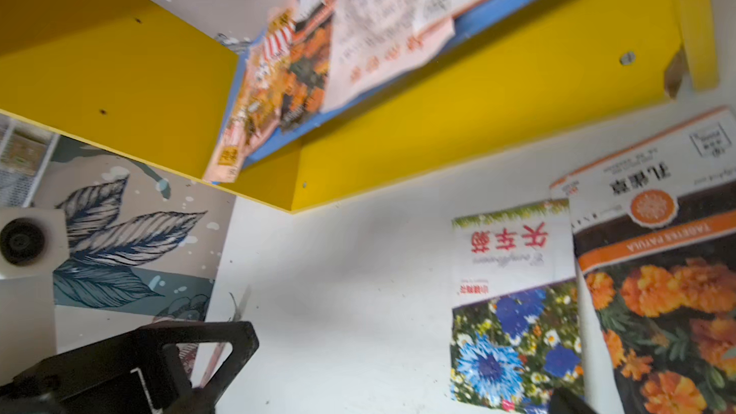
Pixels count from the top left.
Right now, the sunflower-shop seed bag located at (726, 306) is 21.3 centimeters from the gripper tips.
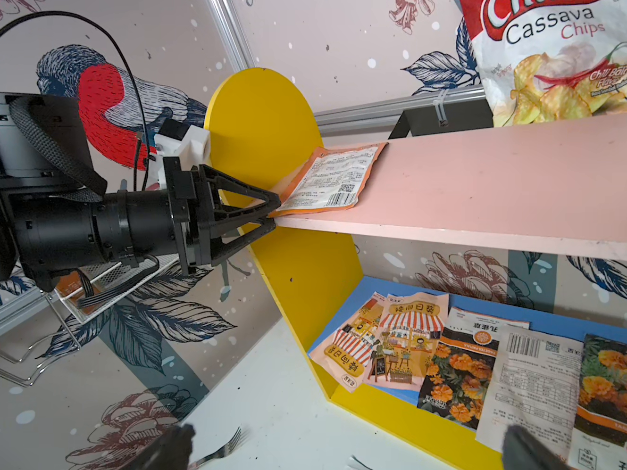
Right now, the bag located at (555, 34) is 42.9 centimeters from the gripper tips.
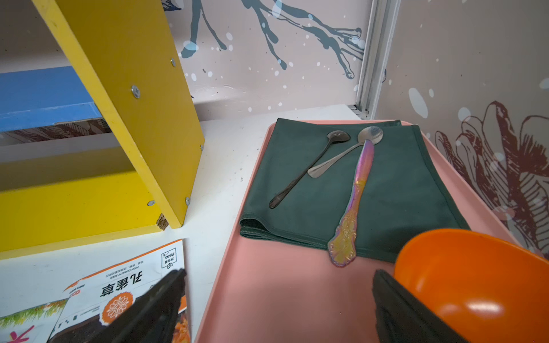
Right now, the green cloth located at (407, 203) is 20.3 centimeters from the gripper tips.
